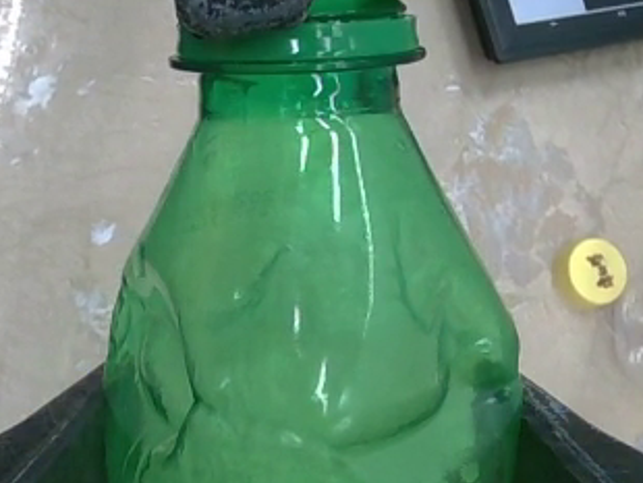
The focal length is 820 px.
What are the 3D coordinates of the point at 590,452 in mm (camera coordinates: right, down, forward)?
(33, 26, 98)

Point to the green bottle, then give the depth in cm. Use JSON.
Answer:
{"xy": [303, 459], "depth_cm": 9.3}

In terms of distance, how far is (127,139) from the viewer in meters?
0.319

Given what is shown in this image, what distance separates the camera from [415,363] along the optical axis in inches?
3.86

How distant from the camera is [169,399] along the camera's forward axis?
99 millimetres

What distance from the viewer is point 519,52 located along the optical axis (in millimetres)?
349

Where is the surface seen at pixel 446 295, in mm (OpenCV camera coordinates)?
(16, 7, 102)

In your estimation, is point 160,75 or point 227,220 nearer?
point 227,220

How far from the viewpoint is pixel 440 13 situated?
366 mm

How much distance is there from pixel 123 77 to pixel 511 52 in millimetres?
160

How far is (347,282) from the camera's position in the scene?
0.095 meters

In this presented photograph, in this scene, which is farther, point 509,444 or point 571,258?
point 571,258

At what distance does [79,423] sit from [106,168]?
21.7 cm

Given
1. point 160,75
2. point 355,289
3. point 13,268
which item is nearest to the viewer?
point 355,289

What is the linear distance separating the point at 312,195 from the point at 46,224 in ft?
0.761

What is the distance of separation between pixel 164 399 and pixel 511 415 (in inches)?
1.89

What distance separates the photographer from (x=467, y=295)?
10.5cm

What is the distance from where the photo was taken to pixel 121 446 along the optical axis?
109 millimetres
